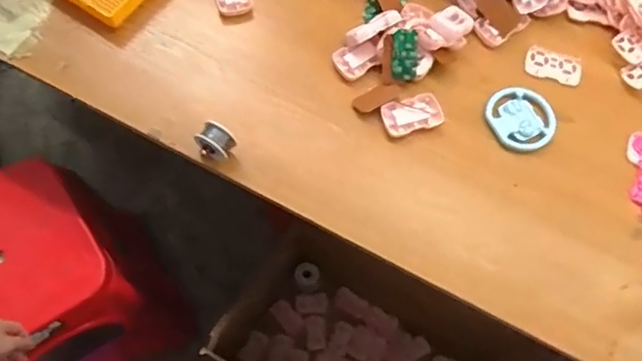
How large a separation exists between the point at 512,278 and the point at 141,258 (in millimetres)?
1191

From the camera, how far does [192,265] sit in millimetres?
1671

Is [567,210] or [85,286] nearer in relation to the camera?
[567,210]

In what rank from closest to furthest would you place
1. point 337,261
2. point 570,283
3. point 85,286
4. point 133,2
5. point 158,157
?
point 570,283 < point 133,2 < point 85,286 < point 337,261 < point 158,157

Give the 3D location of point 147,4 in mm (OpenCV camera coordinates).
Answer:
(-282, -287, 903)

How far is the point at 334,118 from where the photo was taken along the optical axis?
0.837m

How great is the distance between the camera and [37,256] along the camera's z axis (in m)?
0.954

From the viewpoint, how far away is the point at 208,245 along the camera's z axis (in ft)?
5.428

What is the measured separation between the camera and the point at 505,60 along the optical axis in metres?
0.882

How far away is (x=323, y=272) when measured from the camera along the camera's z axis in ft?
4.601

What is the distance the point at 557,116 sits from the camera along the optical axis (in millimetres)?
852

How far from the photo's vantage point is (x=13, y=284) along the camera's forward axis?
0.913m

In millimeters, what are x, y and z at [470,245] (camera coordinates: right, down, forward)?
(209, 91, 778)

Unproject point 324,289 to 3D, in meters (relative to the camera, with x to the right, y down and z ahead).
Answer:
(0.009, 0.274, 1.401)

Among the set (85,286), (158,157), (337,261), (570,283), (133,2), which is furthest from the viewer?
(158,157)

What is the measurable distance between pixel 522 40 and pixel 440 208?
1.057 ft

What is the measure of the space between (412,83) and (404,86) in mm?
14

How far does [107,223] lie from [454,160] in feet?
3.681

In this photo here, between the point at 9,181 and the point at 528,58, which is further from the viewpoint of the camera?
the point at 9,181

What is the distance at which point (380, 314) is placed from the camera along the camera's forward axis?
1375mm

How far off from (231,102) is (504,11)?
46.1cm

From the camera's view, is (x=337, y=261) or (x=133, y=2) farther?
(x=337, y=261)

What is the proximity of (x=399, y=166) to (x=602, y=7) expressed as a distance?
1.486 ft
